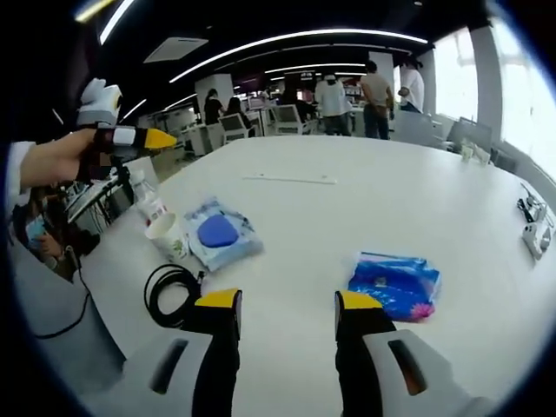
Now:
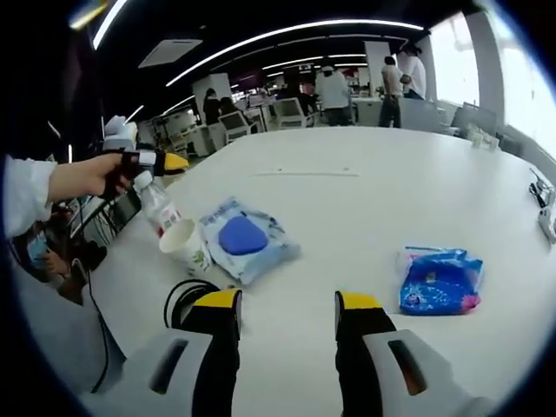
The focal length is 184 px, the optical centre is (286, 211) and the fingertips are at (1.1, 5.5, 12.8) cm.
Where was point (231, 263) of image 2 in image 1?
[205, 254]
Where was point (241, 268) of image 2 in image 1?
[211, 258]
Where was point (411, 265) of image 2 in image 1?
[356, 268]
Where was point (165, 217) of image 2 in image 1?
[153, 210]
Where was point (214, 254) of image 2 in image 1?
[192, 246]
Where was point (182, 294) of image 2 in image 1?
[161, 277]
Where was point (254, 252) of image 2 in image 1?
[224, 246]
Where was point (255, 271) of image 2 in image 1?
[222, 261]
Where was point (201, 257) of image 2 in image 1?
[179, 246]
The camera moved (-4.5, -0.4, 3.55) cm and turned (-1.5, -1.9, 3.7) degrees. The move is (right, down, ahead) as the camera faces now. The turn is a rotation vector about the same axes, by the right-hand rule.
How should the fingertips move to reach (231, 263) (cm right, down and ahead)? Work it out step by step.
In image 1: (205, 254)
Lens distortion: too large to triangulate
Depth by eye ~ 27.0 cm
Right of the camera ~ -8.5 cm
Down from the camera ~ 8.2 cm
From the fingertips = (right, down, depth) - fingertips = (-8.5, 8.2, 27.0) - (1.1, 5.5, 12.8) = (-9.6, 2.7, 14.2) cm
Between the fingers? no
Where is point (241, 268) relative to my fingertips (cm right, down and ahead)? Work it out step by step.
In image 1: (211, 258)
Lens distortion: too large to triangulate
Depth by eye ~ 25.4 cm
Right of the camera ~ -6.6 cm
Down from the camera ~ 8.5 cm
From the fingertips = (right, down, depth) - fingertips = (-6.6, 8.5, 25.4) - (1.1, 5.5, 12.8) = (-7.7, 3.0, 12.6) cm
Between the fingers? no
